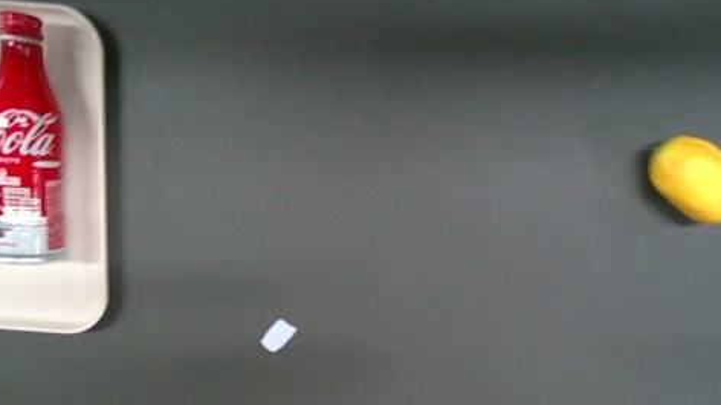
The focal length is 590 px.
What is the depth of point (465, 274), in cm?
51.0
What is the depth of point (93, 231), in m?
0.498
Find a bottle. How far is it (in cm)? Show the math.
Pixel: (22, 115)
Edge pixels: (22, 12), (26, 261)
Apparent size = sqrt((26 - 22)^2 + (261 - 12)^2) = 249 px
Physical size: about 19.2 cm
Depth = focal length * physical size / apparent size = 590 * 19.2 / 249 = 45.5 cm
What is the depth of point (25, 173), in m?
0.456
